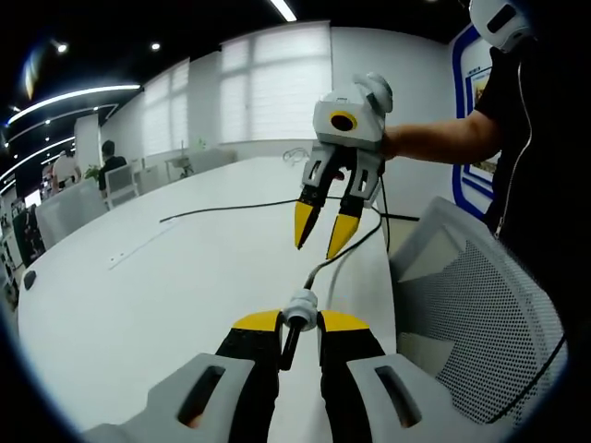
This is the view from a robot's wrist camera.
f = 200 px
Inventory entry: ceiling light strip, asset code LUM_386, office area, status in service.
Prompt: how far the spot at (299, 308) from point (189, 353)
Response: 18.5 centimetres

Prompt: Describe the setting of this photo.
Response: An office with a long white table

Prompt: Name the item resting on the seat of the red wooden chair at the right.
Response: The chair at the right is not red wood; it is grey with a mesh back.

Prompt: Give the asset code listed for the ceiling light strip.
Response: The asset code listed for the ceiling light strip is LUM_386.

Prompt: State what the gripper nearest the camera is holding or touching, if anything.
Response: It is holding a small white fitting with a black cable running through it.

